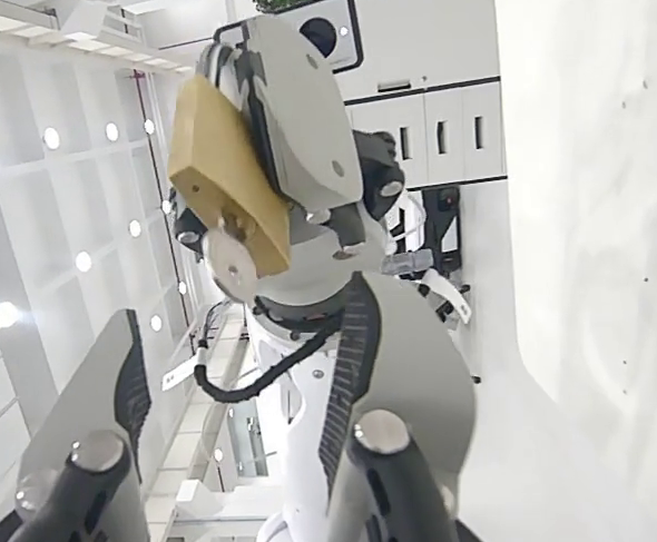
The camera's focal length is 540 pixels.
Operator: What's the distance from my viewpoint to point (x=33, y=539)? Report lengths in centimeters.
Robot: 6.4cm
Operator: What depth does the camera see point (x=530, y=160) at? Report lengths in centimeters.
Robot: 47.5cm
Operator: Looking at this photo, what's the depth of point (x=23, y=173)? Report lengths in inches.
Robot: 168.5in
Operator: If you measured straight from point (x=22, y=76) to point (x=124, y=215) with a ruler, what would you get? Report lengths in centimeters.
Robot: 181.9cm
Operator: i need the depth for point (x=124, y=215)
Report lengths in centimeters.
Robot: 579.3cm
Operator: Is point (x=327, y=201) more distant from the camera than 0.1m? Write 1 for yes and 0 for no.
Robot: 1
